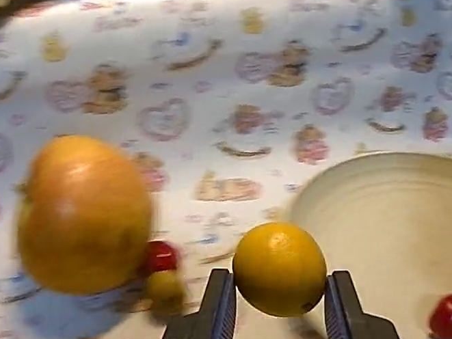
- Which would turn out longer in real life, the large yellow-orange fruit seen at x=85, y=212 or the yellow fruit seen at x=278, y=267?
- the large yellow-orange fruit
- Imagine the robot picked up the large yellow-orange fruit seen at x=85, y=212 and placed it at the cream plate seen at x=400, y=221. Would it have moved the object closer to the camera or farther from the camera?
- farther
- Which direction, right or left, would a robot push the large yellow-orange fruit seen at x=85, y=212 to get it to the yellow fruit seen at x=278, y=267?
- right
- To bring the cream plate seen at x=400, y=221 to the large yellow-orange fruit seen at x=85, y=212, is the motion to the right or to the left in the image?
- left
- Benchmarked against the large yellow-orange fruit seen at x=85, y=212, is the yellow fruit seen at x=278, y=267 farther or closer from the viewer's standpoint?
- closer
